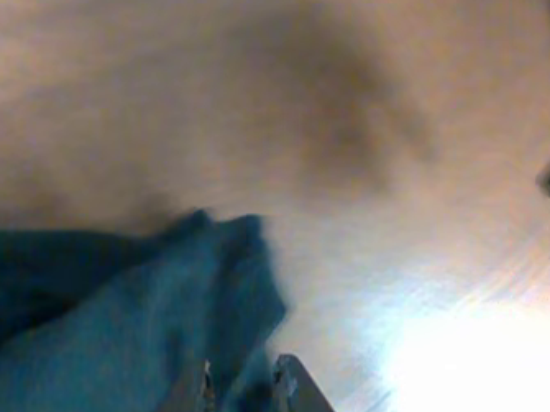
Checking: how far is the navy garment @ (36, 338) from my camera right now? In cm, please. Estimated at 23.5cm.
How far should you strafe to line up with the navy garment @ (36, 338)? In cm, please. 9.3cm left or so.
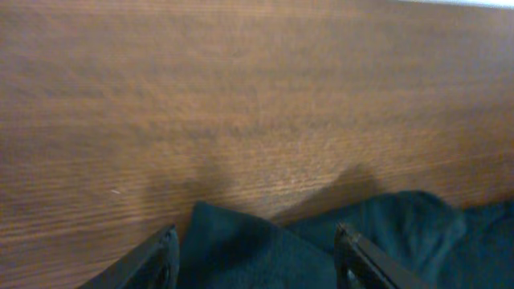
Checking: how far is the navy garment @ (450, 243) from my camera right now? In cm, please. Estimated at 15.3cm.
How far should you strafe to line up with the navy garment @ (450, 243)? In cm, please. 11.5cm right or so.
